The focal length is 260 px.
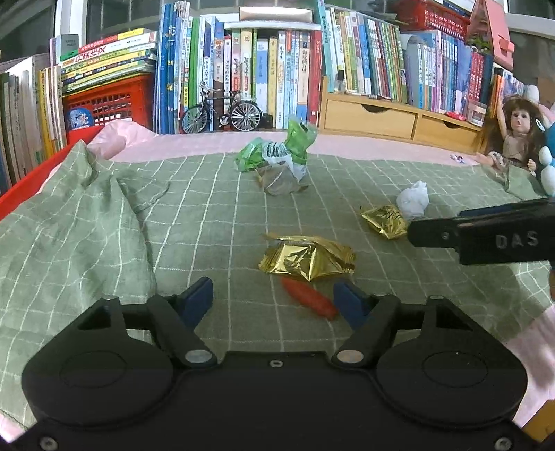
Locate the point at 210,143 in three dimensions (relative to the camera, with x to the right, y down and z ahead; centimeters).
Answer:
(-11.8, -13.6, 44.3)

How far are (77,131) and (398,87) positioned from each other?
0.775 metres

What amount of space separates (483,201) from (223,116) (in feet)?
1.719

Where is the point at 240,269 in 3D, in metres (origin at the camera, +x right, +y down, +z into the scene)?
(-0.027, 0.038, 0.190)

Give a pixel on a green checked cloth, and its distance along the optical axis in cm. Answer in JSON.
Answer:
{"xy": [215, 215], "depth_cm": 24.7}

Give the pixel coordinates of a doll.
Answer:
(513, 135)

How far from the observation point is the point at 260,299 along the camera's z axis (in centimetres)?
16.8

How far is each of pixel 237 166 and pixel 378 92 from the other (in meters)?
0.450

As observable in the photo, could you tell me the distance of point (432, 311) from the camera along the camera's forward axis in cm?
7.3

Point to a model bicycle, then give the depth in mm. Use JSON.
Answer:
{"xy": [222, 111], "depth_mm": 512}

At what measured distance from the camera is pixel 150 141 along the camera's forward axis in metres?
0.457

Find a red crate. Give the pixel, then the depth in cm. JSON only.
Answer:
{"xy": [111, 101], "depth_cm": 42.0}

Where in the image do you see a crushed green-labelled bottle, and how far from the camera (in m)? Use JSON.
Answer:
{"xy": [277, 161], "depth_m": 0.299}

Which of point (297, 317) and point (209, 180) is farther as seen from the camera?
point (209, 180)

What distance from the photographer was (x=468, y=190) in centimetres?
34.4

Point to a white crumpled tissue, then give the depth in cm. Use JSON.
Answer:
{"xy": [412, 199], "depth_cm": 25.6}

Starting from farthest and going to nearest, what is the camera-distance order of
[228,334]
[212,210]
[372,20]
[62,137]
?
[372,20] > [62,137] > [212,210] > [228,334]

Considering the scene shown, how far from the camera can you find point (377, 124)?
537 millimetres

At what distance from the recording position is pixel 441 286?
0.179 metres

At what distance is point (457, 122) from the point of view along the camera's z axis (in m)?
0.529

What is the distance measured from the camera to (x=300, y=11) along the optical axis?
0.431m

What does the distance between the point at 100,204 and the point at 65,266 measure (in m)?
0.080

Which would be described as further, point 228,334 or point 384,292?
point 384,292
